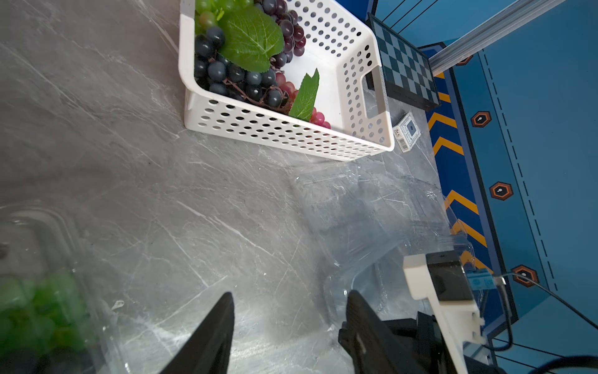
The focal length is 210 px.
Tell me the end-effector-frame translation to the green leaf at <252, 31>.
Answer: left by 1.7 inches, then up by 4.9 inches, then forward by 8.3 inches
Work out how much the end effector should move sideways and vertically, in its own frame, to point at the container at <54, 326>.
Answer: left by 6.7 inches, then down by 2.6 inches
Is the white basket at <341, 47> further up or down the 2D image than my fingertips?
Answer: up
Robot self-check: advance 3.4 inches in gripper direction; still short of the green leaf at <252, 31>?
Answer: yes
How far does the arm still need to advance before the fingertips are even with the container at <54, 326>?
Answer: 1.1 inches
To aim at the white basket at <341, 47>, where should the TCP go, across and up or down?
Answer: right by 3.6 inches, then up by 4.9 inches
